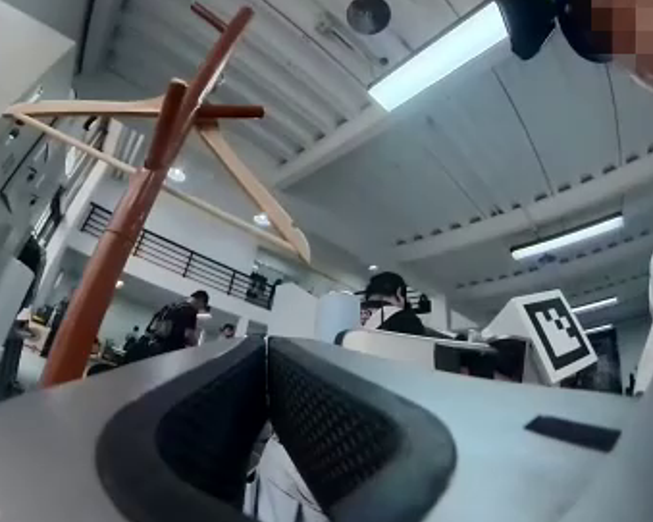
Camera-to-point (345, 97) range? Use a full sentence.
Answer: Measured from the camera, point (345, 97) is 187 centimetres away.
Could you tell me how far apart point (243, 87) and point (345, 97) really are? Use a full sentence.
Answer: Measured point to point, point (243, 87) and point (345, 97) are 76 centimetres apart.
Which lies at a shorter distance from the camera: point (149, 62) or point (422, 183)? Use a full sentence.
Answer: Looking at point (149, 62) and point (422, 183), what sits nearer the lens is point (149, 62).
